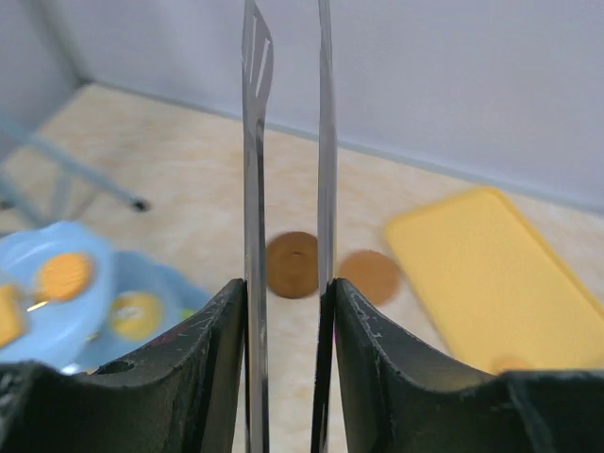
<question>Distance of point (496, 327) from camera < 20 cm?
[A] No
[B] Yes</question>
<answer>[A]</answer>
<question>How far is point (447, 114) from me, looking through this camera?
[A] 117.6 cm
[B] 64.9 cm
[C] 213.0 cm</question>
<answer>[B]</answer>
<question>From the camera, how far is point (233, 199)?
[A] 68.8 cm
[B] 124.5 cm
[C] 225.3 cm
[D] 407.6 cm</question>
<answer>[A]</answer>
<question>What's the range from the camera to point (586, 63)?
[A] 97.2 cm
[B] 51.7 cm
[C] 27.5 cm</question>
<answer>[B]</answer>
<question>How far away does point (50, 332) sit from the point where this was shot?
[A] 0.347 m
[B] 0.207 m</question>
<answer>[A]</answer>
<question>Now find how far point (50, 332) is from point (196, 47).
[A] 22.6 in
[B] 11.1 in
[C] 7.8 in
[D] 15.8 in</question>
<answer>[A]</answer>
